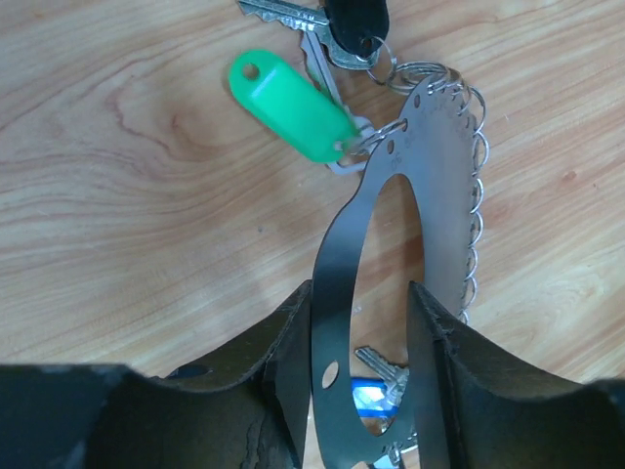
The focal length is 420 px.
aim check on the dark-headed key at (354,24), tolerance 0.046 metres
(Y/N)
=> N
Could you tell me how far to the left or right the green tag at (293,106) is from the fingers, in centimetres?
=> Estimate: 2.4 centimetres to the left.
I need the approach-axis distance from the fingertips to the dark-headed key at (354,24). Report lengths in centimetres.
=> The dark-headed key at (354,24) is 7.4 centimetres ahead.
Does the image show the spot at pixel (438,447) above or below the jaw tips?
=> The spot at pixel (438,447) appears below the jaw tips in the image.
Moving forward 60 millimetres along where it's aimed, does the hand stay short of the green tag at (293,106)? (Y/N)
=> N
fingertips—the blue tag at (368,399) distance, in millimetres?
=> 96 millimetres from the fingertips.
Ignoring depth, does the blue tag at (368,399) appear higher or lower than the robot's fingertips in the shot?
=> In the shot, the blue tag at (368,399) appears lower than the robot's fingertips.
